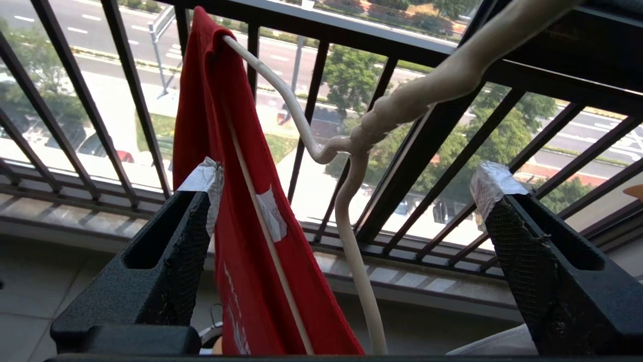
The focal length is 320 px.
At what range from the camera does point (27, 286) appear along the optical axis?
1.17 m

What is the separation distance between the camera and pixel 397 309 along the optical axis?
133.0 cm

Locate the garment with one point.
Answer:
[241,200]

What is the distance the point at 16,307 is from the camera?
113.7cm

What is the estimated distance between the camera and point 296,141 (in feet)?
2.72

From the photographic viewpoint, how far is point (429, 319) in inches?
52.55
